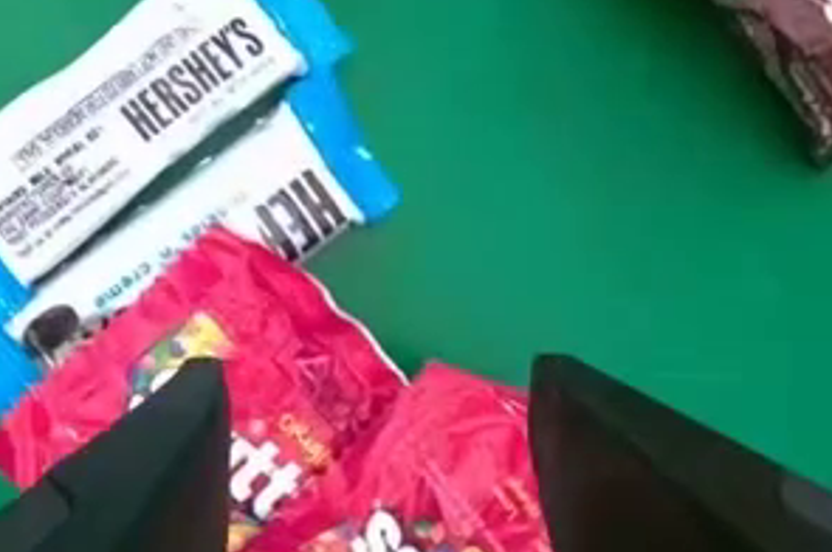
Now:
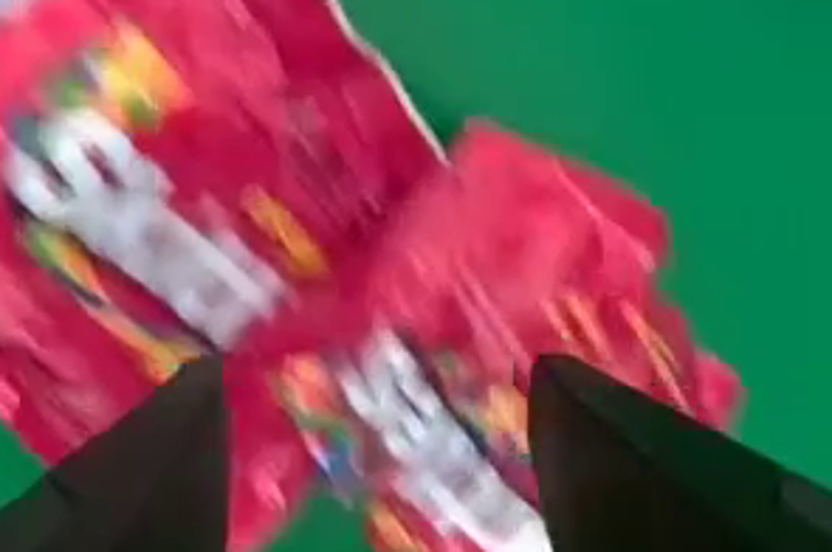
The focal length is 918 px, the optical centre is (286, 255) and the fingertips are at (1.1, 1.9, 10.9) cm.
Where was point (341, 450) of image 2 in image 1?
out of view
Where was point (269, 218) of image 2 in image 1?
[293, 430]
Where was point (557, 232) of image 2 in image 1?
[491, 431]
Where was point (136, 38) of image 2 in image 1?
[206, 321]
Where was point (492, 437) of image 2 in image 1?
out of view
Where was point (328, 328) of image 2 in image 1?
[337, 503]
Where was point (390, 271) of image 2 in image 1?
[377, 462]
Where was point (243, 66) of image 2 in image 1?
[272, 335]
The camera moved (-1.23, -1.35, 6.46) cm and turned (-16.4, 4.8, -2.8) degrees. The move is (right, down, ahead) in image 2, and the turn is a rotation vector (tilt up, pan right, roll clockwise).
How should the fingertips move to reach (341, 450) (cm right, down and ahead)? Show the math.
Same point in image 1: out of view, so can't triangulate
Estimated depth ≈ 13.1 cm
Right of the camera = (x - centre x) · depth / focal length = (341 - 286) · 13.1 / 918 = 0.8 cm
Down from the camera = (y - centre y) · depth / focal length = (450 - 255) · 13.1 / 918 = 2.8 cm
From the fingertips = (right, down, depth) - fingertips = (0.8, 2.8, 13.1) - (1.1, 1.9, 10.9) = (-0.3, 0.9, 2.2) cm
Would closing now pinch that exact spot? no
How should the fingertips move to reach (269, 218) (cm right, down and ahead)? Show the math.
Same point in image 1: (293, 430)
Lens distortion: small
Without the rotation = (293, 430) rotated by (16.4, -4.8, 2.8) degrees = (214, 163)
Parallax in x = 214 - 269 = -55 px
Pixels from centre = 214 - 286 = -72 px
Depth = (focal length · move right - pixels from centre · move ahead) / parallax = (918 · (-1.23) - (-72) · 6.46) / (-55) = (-1129.14 - (-465.12)) / (-55) = -664.02 / (-55) = 12.1 cm
Right of the camera = (x - centre x) · depth / focal length = (269 - 286) · 12.1 / 918 = -0.2 cm
Down from the camera = (y - centre y) · depth / focal length = (218 - 255) · 12.1 / 918 = -0.5 cm
From the fingertips = (right, down, depth) - fingertips = (-0.2, -0.5, 12.1) - (1.1, 1.9, 10.9) = (-1.3, -2.4, 1.2) cm
Would closing now pinch that exact spot? no
